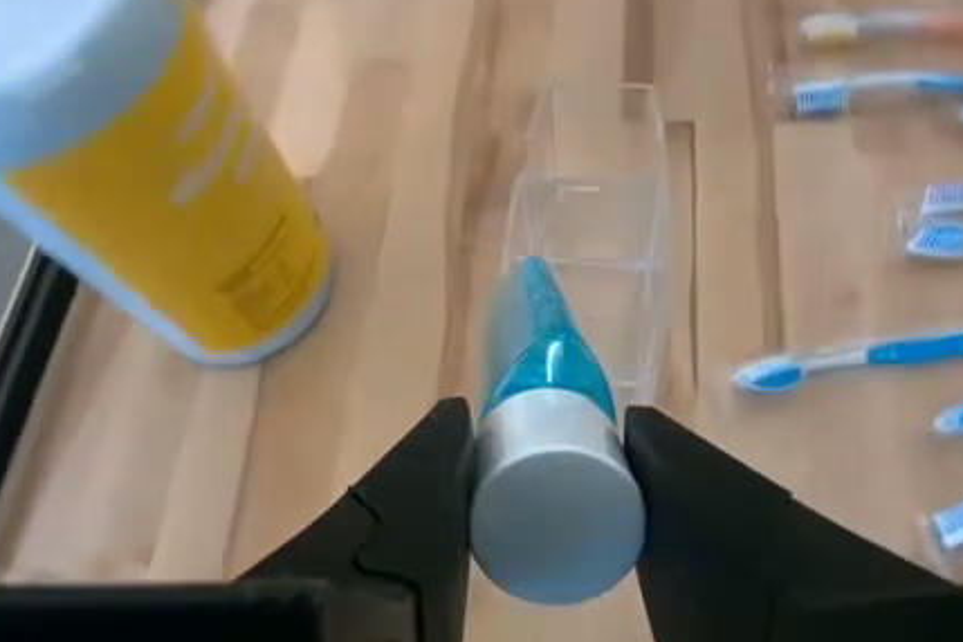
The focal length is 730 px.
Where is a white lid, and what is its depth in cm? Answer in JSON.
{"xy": [555, 524], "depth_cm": 9.7}
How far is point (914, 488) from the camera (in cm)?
33.3
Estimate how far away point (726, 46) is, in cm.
45.8
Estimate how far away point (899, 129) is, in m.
0.415
